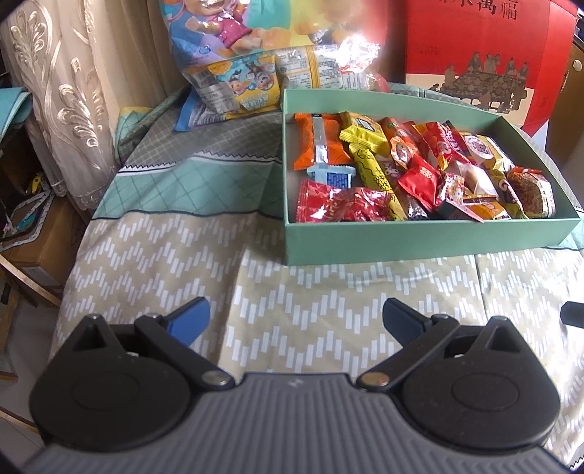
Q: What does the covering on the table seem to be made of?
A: It seems to be made of patterned fabric.
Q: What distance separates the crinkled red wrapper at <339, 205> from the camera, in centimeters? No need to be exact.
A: Somewhere near 24 cm.
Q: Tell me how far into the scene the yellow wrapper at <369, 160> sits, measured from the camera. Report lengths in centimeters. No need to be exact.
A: 28 cm, roughly.
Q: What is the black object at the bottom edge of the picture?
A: It is the robot's gripper, with two black jaws.
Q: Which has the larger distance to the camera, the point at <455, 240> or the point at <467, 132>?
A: The point at <467, 132> is deeper.
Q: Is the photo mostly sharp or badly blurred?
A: Mostly sharp
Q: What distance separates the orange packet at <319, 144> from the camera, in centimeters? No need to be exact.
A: Depth: 30 cm.
